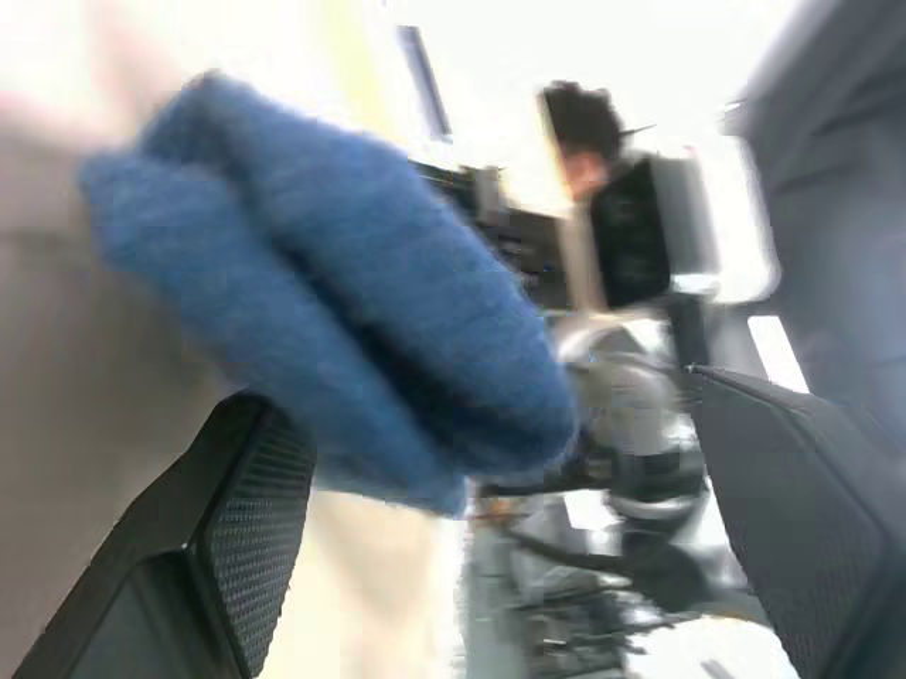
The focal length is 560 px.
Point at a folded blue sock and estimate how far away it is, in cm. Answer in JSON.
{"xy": [353, 311], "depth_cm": 7.4}
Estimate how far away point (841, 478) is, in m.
0.062
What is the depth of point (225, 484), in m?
0.064
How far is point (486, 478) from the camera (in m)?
0.087
